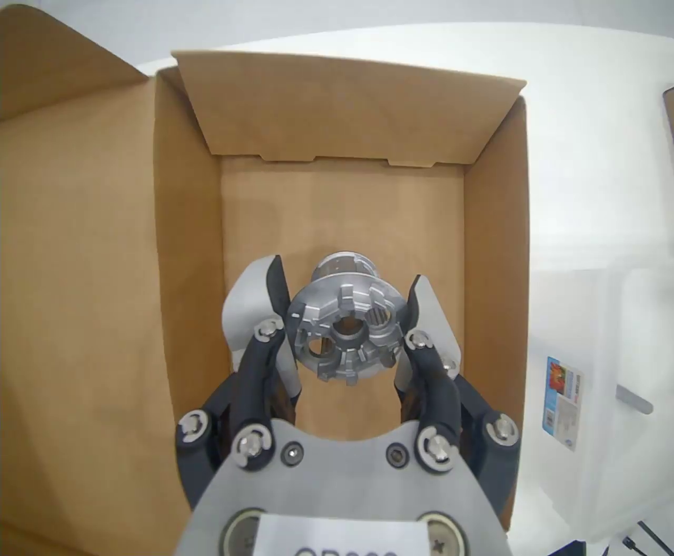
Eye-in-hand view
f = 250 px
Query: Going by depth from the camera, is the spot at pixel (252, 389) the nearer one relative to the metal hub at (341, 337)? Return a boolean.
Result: True
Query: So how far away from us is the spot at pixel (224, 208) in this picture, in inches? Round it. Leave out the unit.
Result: 7
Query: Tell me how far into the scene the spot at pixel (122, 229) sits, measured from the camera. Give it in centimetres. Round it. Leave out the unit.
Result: 13
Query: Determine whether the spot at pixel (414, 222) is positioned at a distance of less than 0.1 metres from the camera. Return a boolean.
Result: False
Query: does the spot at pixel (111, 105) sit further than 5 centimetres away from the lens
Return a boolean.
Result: True
